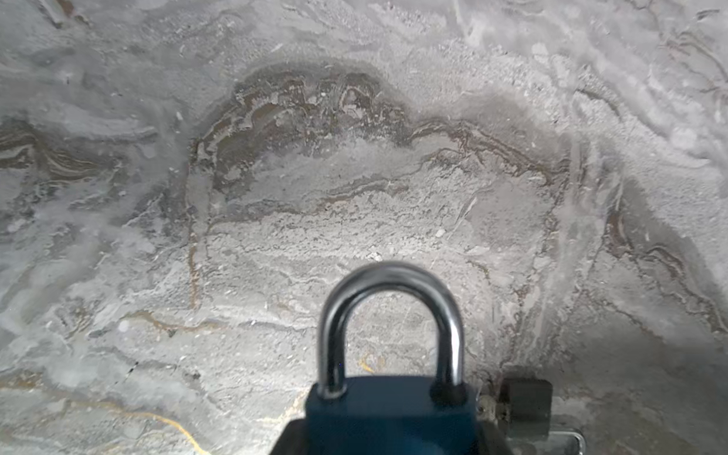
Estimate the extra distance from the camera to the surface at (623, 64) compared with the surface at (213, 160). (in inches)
1.8 inches
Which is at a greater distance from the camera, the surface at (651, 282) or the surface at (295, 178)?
The surface at (651, 282)
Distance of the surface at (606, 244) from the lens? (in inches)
9.7 inches
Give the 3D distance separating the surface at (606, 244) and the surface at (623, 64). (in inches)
4.6 inches
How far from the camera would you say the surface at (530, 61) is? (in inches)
9.6 inches
